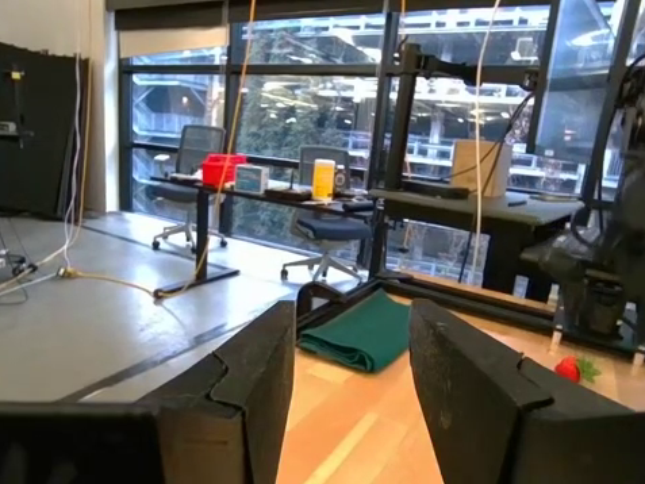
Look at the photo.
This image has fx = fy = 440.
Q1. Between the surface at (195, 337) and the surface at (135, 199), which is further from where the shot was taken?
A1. the surface at (135, 199)

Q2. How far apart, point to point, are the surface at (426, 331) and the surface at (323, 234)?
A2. 2.49 metres

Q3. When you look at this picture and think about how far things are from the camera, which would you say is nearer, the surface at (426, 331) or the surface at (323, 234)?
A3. the surface at (426, 331)

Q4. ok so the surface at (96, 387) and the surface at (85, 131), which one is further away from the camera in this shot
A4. the surface at (85, 131)

